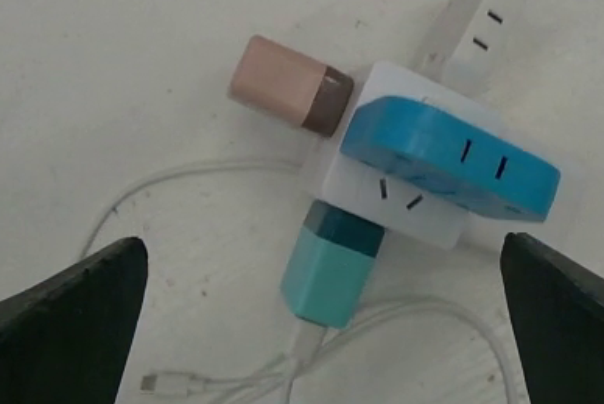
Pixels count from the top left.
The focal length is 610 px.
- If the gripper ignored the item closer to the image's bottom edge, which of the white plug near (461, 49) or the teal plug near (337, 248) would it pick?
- the white plug
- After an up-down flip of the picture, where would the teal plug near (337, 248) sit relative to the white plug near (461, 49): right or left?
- left
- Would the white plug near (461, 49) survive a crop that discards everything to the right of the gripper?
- no
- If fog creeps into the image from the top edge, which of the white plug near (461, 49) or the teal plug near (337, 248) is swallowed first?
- the white plug
